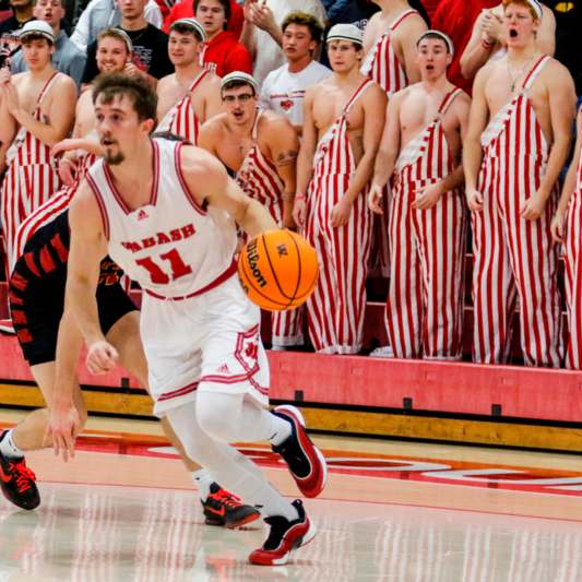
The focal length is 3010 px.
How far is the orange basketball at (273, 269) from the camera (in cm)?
1029.7
